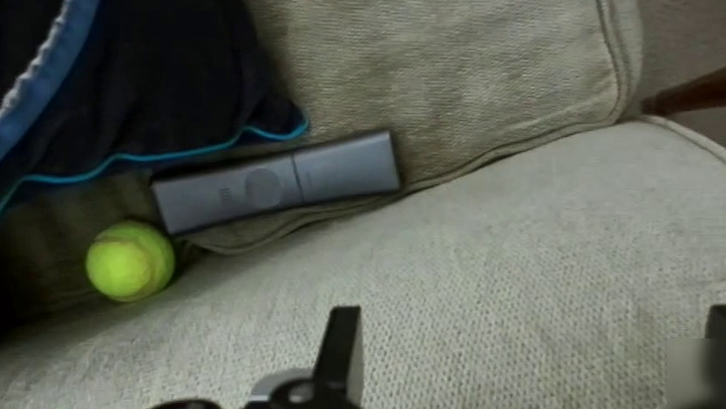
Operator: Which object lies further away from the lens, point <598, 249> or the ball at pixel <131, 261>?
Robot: ball at pixel <131, 261>
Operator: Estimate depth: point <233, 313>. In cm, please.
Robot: 36.6
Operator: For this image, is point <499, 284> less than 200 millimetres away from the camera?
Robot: nope
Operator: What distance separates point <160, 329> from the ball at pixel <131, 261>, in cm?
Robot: 14.0
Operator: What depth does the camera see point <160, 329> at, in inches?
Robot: 14.9
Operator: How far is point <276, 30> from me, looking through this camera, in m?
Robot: 0.502
